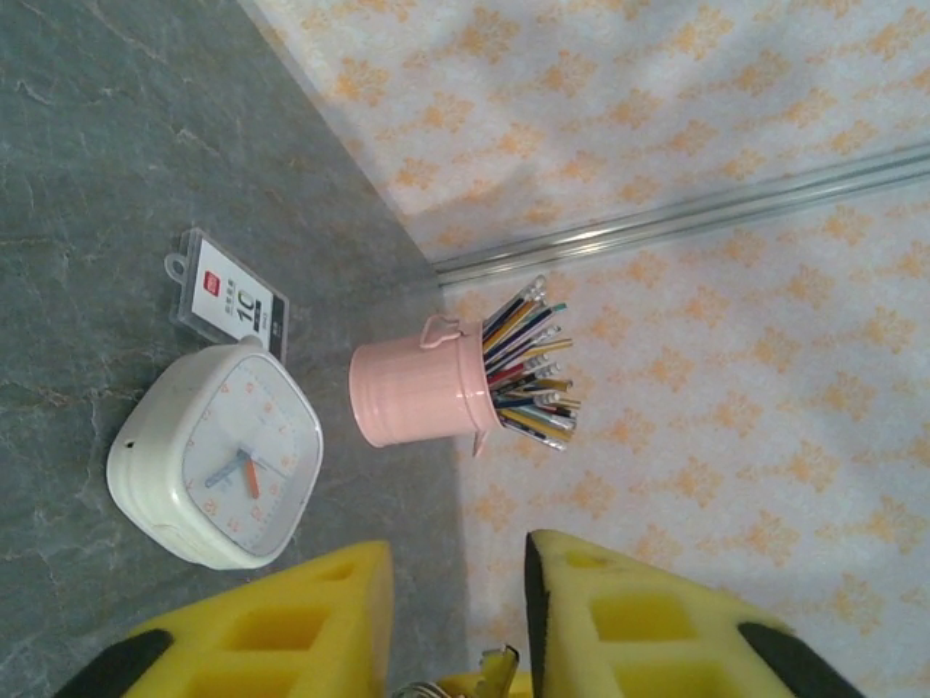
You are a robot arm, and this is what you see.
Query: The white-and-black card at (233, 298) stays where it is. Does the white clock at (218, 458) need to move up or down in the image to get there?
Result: up
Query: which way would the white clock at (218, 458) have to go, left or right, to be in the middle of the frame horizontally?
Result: right
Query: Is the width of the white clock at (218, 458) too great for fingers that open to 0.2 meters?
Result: no
